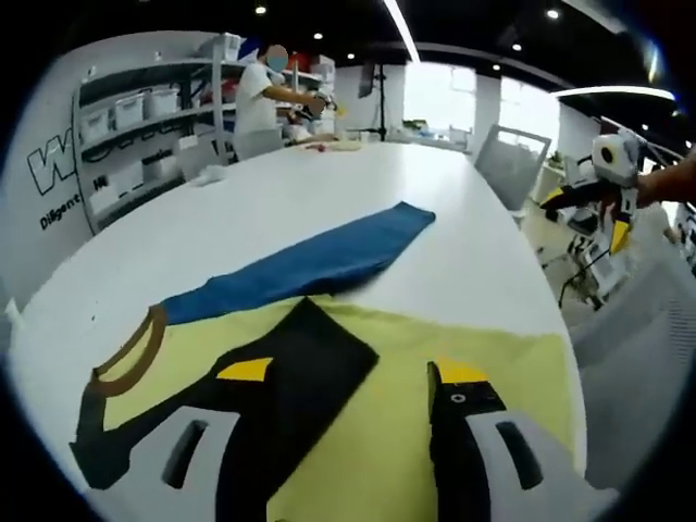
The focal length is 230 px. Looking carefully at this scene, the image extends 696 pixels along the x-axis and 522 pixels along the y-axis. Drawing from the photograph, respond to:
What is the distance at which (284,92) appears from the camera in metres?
0.97

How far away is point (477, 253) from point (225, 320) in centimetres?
32.9

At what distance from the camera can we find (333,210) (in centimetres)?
42.1

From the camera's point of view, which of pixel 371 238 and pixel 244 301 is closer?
pixel 244 301

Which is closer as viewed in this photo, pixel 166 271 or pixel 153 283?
pixel 153 283

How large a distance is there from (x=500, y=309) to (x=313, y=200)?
39.7cm

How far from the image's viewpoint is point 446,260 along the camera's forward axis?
28.5cm

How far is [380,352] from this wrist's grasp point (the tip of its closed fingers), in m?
0.06

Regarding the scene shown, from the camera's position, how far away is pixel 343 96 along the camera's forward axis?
4492mm

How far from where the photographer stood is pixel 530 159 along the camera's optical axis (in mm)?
649

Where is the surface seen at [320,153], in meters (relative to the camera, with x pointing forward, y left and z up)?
(1.057, 0.158, 0.530)

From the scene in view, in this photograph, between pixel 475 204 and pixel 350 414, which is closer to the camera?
pixel 350 414

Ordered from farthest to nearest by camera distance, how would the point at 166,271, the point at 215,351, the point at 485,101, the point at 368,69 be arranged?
the point at 485,101 → the point at 368,69 → the point at 166,271 → the point at 215,351

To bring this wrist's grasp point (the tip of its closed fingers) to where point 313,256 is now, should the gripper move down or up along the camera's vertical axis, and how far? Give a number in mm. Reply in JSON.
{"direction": "up", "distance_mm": 56}

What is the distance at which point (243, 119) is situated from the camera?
1.16 metres

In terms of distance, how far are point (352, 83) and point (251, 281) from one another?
591.8 cm

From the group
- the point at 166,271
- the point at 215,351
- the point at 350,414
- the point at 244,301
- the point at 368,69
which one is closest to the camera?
the point at 350,414

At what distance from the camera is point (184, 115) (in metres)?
1.34

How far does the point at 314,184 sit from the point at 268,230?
265 mm

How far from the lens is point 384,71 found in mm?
4145

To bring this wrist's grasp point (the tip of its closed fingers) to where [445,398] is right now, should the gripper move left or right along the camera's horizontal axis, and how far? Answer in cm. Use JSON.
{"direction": "right", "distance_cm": 4.0}

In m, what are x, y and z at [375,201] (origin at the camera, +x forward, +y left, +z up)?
(0.463, -0.049, 0.120)

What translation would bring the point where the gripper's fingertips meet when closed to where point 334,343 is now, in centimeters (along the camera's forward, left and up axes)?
(5.5, 1.2, -1.7)

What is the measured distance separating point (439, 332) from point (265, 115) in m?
1.60

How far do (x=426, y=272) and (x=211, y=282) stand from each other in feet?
0.85

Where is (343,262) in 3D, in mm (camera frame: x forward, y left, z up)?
(275, 11, -3)

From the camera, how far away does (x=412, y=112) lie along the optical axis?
14.539 feet
